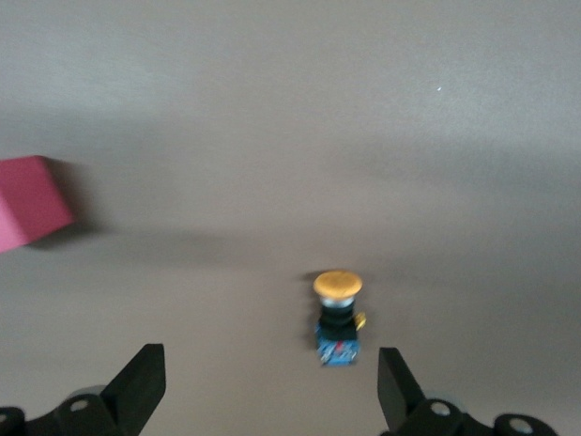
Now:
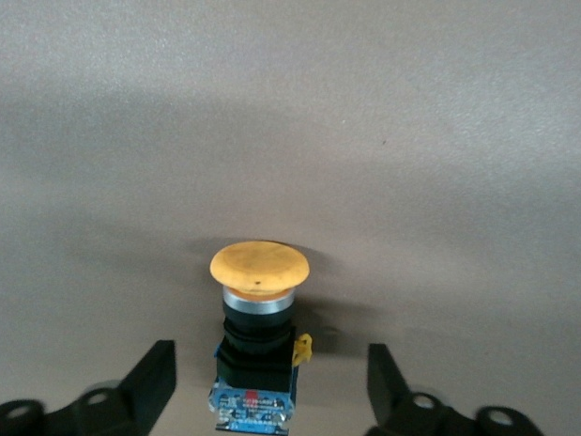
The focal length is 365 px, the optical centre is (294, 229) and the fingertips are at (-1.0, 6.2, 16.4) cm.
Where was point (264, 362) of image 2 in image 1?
[343, 328]
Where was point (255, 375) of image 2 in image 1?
[339, 335]
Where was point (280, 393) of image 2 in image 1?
[353, 341]
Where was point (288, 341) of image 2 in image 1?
[353, 318]
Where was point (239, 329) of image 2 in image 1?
[330, 314]
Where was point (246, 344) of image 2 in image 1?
[333, 320]
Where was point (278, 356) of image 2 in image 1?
[349, 325]
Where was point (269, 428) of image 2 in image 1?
[347, 362]
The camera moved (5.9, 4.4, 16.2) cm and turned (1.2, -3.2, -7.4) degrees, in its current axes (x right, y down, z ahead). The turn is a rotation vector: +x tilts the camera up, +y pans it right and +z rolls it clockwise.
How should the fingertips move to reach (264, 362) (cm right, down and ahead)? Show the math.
Same point in image 1: (343, 328)
Lens distortion: small
Without the rotation = (343, 328) rotated by (-1.2, 3.2, 7.4) degrees = (350, 344)
Parallax in x = 350 - 264 = 86 px
Pixels from centre = 350 - 294 = 56 px
Depth = (focal length · move right - pixels from centre · move ahead) / parallax = (365 · 5.9 - 56 · 16.2) / 86 = (2153.5 - 907.2) / 86 = 1246.3 / 86 = 14.5 cm
Right of the camera = (x - centre x) · depth / focal length = (264 - 294) · 14.5 / 365 = -1.2 cm
Down from the camera = (y - centre y) · depth / focal length = (362 - 229) · 14.5 / 365 = 5.3 cm
Offset = (right, down, depth) - fingertips = (-1.2, 5.3, 14.5) - (-1.0, 6.2, 16.4) = (-0.2, -0.9, -1.9) cm
Would closing now pinch that exact spot? maybe
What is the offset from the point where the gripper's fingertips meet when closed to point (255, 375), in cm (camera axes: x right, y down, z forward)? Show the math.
Same point in image 1: (339, 335)
Lens distortion: small
Without the rotation = (339, 335) rotated by (-1.2, 3.2, 7.4) degrees = (345, 350)
Parallax in x = 345 - 255 = 90 px
Pixels from centre = 345 - 294 = 51 px
Depth = (focal length · move right - pixels from centre · move ahead) / parallax = (365 · 5.9 - 51 · 16.2) / 90 = (2153.5 - 826.2) / 90 = 1327.3 / 90 = 14.7 cm
Right of the camera = (x - centre x) · depth / focal length = (255 - 294) · 14.7 / 365 = -1.6 cm
Down from the camera = (y - centre y) · depth / focal length = (375 - 229) · 14.7 / 365 = 5.9 cm
Offset = (right, down, depth) - fingertips = (-1.6, 5.9, 14.7) - (-1.0, 6.2, 16.4) = (-0.6, -0.3, -1.7) cm
Would closing now pinch that exact spot? yes
